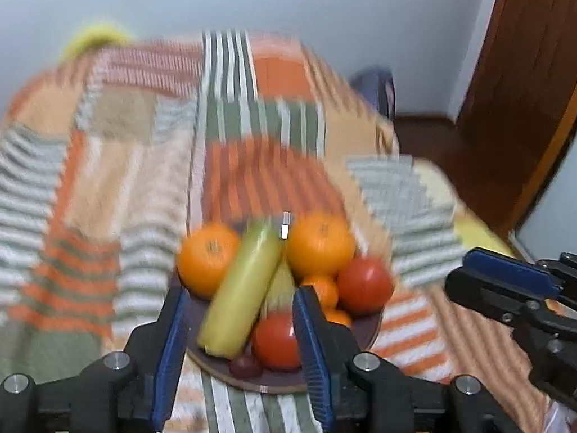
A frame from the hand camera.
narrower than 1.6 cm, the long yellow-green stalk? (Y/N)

N.

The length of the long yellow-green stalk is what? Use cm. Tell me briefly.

Probably 11 cm.

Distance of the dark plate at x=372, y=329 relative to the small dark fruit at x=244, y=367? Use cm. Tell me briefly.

Around 11 cm, point to point.

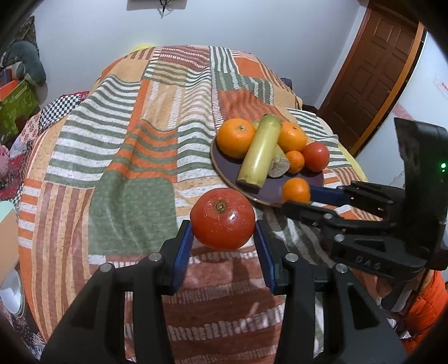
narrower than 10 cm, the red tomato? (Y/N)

Y.

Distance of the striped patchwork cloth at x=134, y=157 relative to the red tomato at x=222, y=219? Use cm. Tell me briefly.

Around 17 cm, point to point.

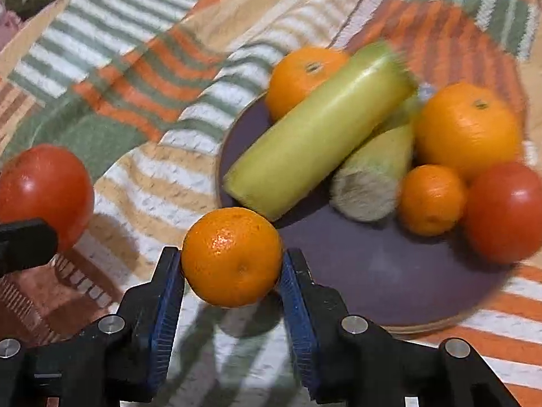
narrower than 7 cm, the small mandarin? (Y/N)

Y.

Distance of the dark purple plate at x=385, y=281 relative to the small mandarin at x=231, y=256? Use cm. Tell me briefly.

Around 10 cm, point to point.

